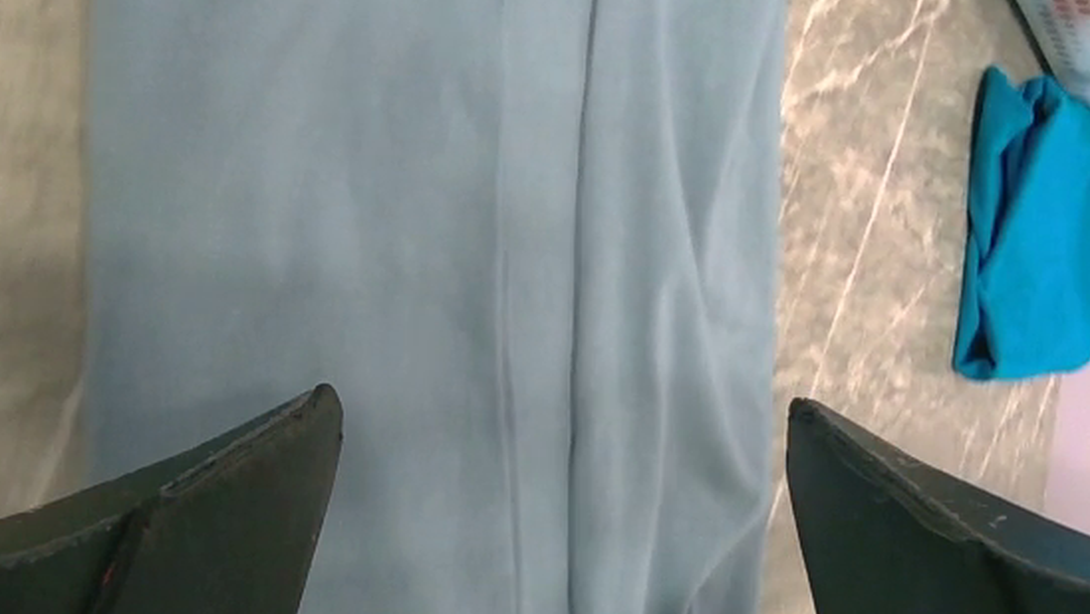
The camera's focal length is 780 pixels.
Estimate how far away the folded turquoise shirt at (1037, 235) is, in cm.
51.7
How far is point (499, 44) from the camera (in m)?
0.222
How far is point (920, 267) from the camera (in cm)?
45.6
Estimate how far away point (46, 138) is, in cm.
15.3
